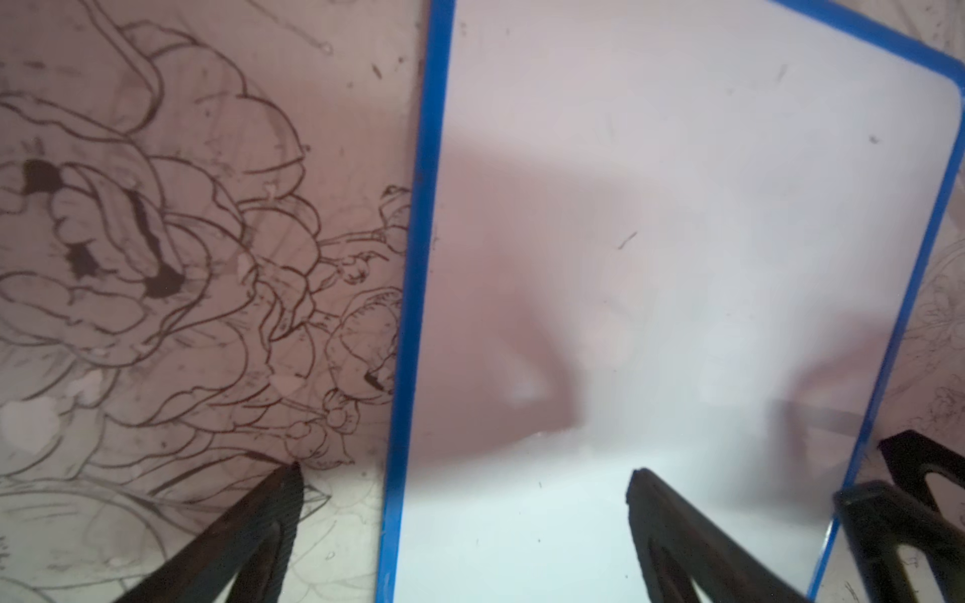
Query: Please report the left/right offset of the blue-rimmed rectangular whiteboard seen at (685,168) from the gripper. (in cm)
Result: 6.9 right
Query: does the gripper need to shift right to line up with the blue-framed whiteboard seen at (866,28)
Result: yes
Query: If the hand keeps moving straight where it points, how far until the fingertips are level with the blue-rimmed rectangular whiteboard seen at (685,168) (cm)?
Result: 4.9
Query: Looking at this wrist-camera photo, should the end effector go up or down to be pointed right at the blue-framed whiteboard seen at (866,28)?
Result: up
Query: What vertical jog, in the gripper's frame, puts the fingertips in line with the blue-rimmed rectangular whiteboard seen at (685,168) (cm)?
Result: 7.3 up
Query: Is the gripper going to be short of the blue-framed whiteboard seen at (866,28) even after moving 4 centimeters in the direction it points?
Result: yes
